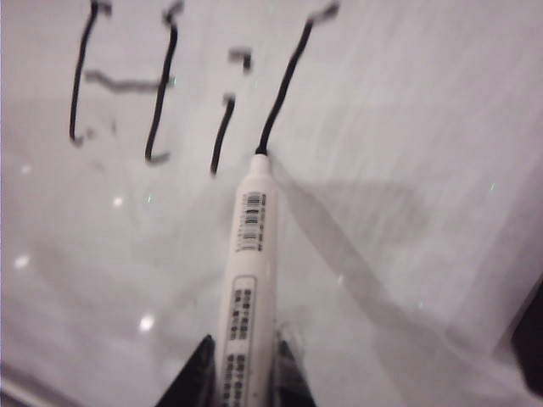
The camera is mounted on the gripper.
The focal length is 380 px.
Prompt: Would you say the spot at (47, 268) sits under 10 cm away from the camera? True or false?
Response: False

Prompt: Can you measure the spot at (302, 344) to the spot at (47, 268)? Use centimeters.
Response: Around 15.6 cm.

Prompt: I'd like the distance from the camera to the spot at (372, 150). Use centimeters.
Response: The depth is 14.2 cm.

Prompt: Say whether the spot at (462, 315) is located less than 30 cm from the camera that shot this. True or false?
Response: True

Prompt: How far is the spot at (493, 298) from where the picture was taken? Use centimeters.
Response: The depth is 15.1 cm.

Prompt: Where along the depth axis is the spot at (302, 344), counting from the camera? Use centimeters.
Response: 19.1 cm or so.

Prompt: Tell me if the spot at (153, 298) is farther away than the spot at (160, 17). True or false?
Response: True

